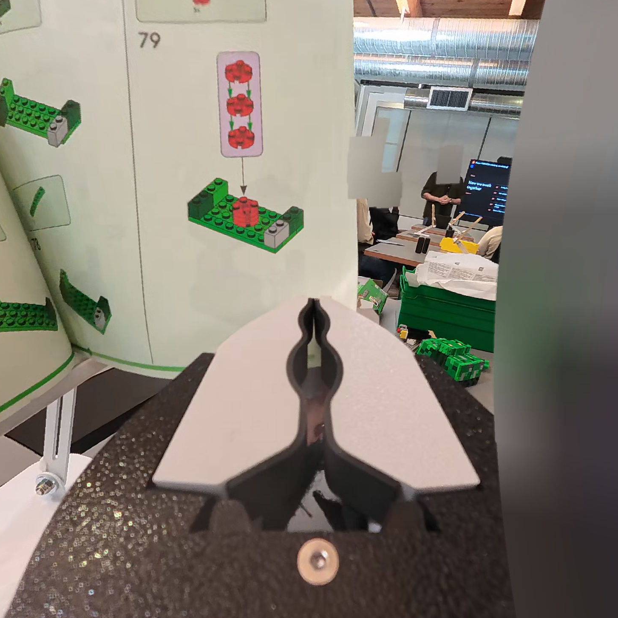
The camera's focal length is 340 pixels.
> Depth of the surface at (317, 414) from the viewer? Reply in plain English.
The distance between the camera and the surface at (317, 414) comes out to 7.5 in.
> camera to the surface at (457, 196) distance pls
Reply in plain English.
The surface at (457, 196) sits 150.4 in from the camera.
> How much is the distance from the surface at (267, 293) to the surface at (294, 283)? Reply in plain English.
From the surface at (267, 293) to the surface at (294, 283) it is 0.5 in.
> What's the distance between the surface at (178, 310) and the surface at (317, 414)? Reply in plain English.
The distance from the surface at (178, 310) to the surface at (317, 414) is 3.7 in.
